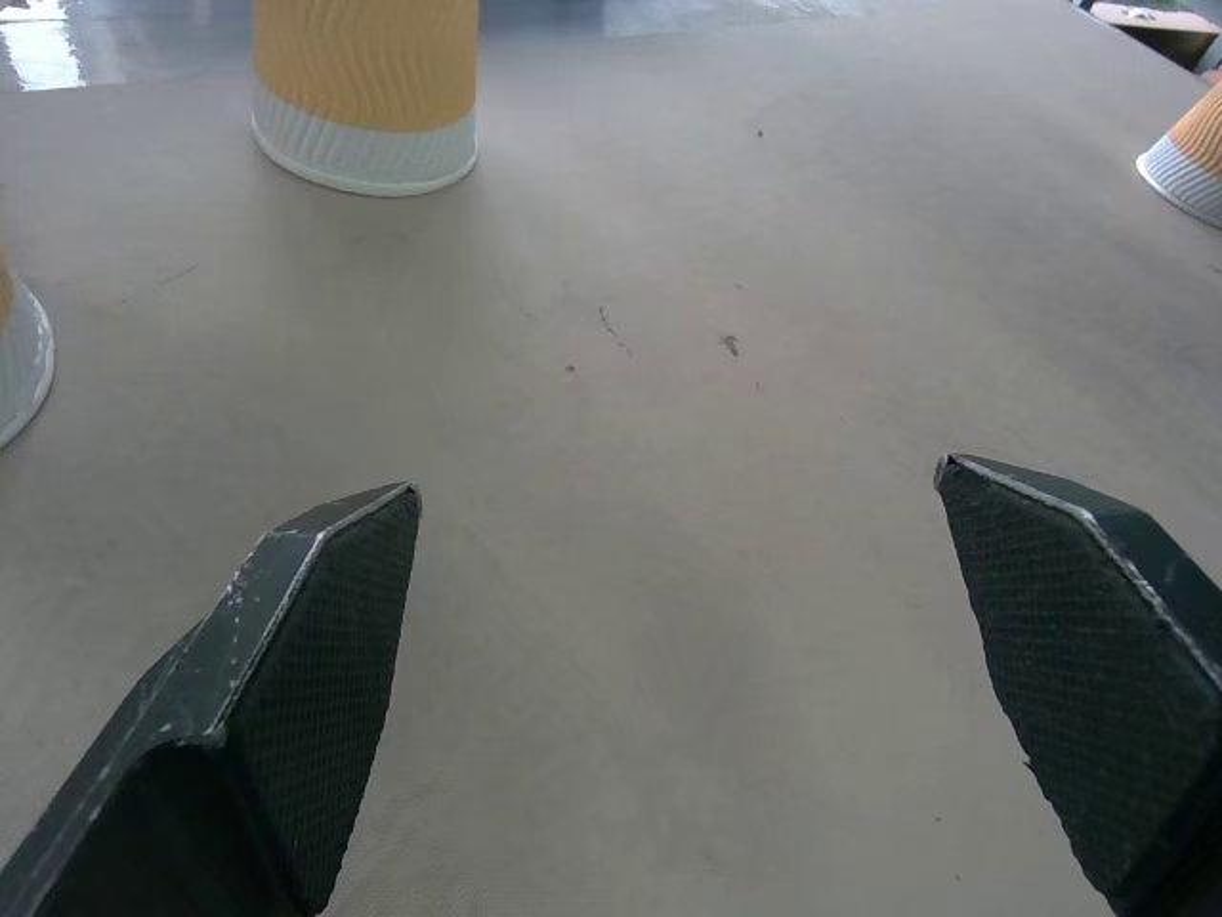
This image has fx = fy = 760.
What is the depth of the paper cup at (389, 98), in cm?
23.5
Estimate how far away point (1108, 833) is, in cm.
6.6
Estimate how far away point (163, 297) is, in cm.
19.2
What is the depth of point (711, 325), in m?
0.242
